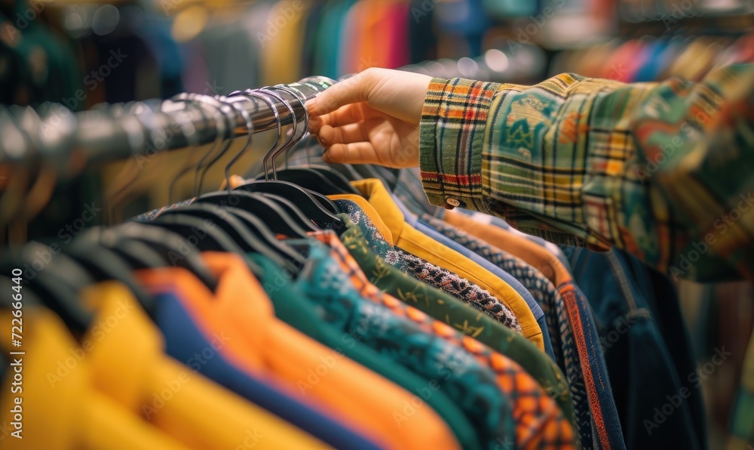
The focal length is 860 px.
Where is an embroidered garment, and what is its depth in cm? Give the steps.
Location: (428, 269)
Edge pixels: (335, 203), (520, 328)
Apparent size = √((520 - 335)² + (328 - 203)²) = 223 px
Real size ≈ 21.1 cm
Distance from the camera = focal length × real size / apparent size = 860 × 21.1 / 223 = 81.4 cm
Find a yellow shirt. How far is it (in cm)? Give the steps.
Location: (439, 252)
Edge pixels: (352, 183), (544, 341)
Apparent size = √((544 - 352)² + (341 - 183)²) = 249 px
Real size ≈ 24.1 cm
Distance from the camera = focal length × real size / apparent size = 860 × 24.1 / 249 = 83.2 cm
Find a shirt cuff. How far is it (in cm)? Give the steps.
Location: (454, 142)
Edge pixels: (449, 208), (458, 78)
Apparent size = √((458 - 449)² + (208 - 78)²) = 130 px
Real size ≈ 12.5 cm
Distance from the camera = focal length × real size / apparent size = 860 × 12.5 / 130 = 82.7 cm
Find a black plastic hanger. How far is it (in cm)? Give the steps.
Location: (283, 188)
Edge pixels: (250, 90), (314, 220)
Apparent size = √((314 - 250)² + (220 - 90)²) = 145 px
Real size ≈ 13.0 cm
Distance from the camera = focal length × real size / apparent size = 860 × 13.0 / 145 = 77.1 cm
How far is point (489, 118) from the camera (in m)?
0.80
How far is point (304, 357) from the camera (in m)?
0.59
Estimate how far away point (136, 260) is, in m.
0.62
